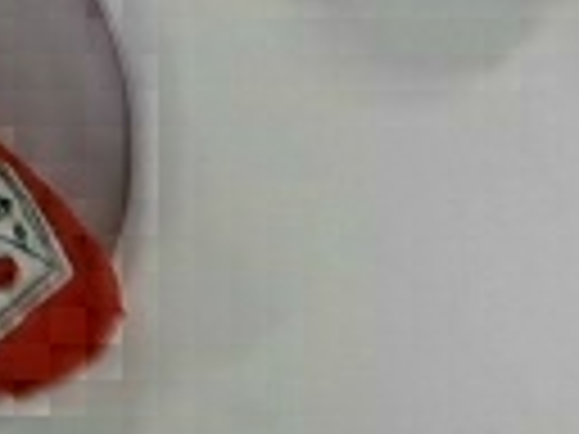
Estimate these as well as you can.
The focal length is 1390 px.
i need the depth for pixel <323, 151>
Give it in inches.
21.9 inches
Let me know the depth of pixel <228, 115>. Give it in inches.
21.8 inches
Tell me the distance from the camera to pixel <88, 79>. Give it in inches.
21.7 inches
Distance of pixel <355, 51> from the lens (inches)?
22.1 inches
